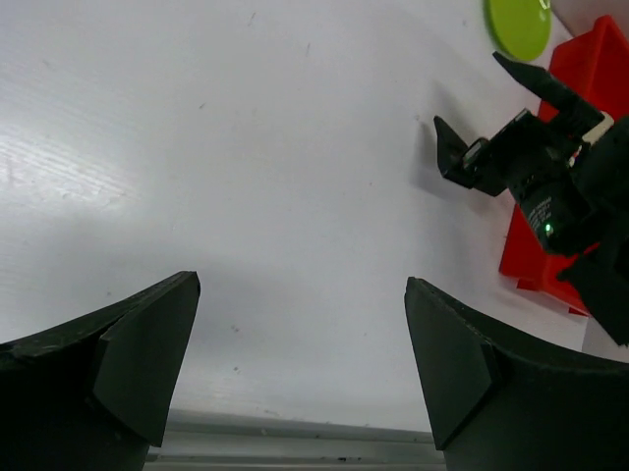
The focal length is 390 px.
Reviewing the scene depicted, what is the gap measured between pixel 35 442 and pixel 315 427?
40.8cm

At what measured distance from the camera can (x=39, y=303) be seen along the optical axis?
292 mm

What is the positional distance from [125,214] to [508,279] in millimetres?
550

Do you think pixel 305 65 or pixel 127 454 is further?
pixel 305 65

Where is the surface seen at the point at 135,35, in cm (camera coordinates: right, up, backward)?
(-14.8, 16.8, -31.6)

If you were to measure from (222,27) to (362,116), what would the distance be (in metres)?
0.173

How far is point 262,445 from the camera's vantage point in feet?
1.311

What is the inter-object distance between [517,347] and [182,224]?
312 mm

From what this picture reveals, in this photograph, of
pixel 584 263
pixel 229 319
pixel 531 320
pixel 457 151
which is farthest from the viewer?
pixel 531 320

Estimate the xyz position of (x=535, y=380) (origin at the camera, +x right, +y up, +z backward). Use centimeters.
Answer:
(3.5, -2.2, -6.1)

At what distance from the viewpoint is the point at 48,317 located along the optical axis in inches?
11.62

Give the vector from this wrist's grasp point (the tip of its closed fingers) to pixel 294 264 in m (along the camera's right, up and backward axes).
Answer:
(-0.015, -0.010, -0.256)

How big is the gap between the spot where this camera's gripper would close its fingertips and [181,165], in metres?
0.236

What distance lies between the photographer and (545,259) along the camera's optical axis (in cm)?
52.4

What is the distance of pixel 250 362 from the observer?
386 millimetres

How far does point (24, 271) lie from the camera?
28.6 cm

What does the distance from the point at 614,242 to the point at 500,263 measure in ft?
0.993

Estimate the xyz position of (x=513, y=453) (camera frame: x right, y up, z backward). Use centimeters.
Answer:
(3.7, -4.0, -7.1)

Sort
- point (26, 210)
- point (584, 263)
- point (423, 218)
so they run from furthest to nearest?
point (423, 218)
point (584, 263)
point (26, 210)

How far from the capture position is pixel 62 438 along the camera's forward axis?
2.87 inches

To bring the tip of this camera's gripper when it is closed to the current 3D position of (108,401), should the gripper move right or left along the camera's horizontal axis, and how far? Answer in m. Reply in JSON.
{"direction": "left", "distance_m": 0.041}

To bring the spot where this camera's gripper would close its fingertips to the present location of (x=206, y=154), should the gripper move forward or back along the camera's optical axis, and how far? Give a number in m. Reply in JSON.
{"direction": "forward", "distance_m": 0.202}

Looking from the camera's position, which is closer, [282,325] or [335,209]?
[282,325]

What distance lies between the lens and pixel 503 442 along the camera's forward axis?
0.072 m

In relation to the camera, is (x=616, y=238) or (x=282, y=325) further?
(x=282, y=325)

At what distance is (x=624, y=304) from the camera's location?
0.944 feet

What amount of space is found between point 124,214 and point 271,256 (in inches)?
5.54
